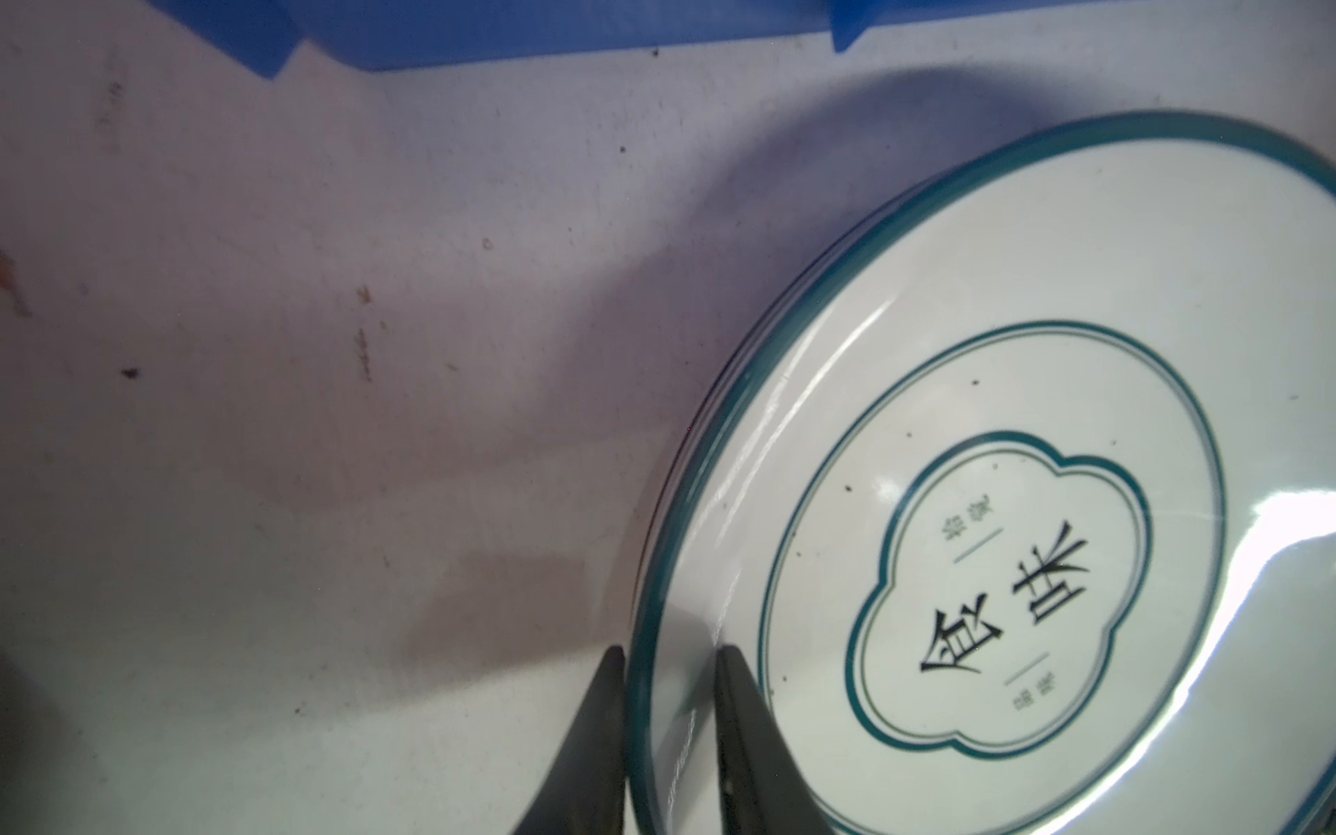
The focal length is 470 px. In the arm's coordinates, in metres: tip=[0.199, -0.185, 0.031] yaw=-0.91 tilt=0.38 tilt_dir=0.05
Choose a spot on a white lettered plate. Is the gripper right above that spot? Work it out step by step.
White lettered plate: at (995, 520)
Going straight down, the gripper lands at: (666, 680)
Offset right in the picture ≈ 0.080 m
Offset up in the picture ≈ 0.024 m
Picture right, in the arm's axes = (cos(yaw), sin(yaw)) = (cos(-0.91), sin(-0.91)) = (0.614, -0.790)
Picture up, in the arm's axes = (-sin(yaw), cos(yaw)) = (0.790, 0.614)
Move = offset right * picture right + offset up * picture up = 0.080 * (0.614, -0.790) + 0.024 * (0.790, 0.614) = (0.068, -0.048) m
New position = tip + move = (0.199, -0.185) + (0.068, -0.048) = (0.267, -0.233) m
Length of the move = sqrt(0.068^2 + (-0.048)^2) = 0.083 m
Lined up (within 0.02 m)? 0.083 >= 0.02, so no
